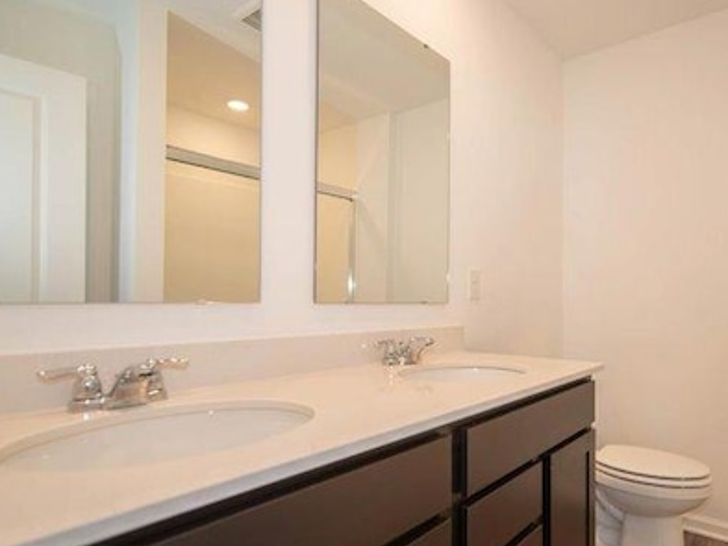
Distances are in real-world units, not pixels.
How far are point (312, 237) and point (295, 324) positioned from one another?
0.25 meters

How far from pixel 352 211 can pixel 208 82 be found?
19.6 inches

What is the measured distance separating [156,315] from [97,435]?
0.99ft

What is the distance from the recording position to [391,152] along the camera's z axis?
5.25ft

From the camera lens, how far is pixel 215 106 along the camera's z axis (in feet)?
3.88

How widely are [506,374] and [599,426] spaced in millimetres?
1327

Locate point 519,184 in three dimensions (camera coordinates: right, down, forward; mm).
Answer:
(758, -419, 2109)

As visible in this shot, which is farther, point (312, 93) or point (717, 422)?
point (717, 422)

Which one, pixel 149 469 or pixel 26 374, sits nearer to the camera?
pixel 149 469

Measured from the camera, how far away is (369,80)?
60.0 inches

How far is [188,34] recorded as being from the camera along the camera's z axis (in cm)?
118

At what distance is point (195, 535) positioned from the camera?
51 cm

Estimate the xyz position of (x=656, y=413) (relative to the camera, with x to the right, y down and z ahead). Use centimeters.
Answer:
(145, 70, 200)

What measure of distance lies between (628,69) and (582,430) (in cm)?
195

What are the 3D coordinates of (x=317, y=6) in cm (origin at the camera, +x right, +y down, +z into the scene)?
(-11, -74, 137)

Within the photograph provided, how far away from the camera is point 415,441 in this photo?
0.77 m

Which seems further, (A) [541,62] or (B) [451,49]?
(A) [541,62]

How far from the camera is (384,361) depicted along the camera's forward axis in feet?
4.57

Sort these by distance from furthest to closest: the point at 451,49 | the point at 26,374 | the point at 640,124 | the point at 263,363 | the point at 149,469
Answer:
the point at 640,124, the point at 451,49, the point at 263,363, the point at 26,374, the point at 149,469

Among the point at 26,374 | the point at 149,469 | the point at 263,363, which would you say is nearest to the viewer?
the point at 149,469

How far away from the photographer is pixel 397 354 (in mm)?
1393

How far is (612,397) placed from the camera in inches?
84.8

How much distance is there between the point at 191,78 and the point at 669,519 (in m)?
2.14
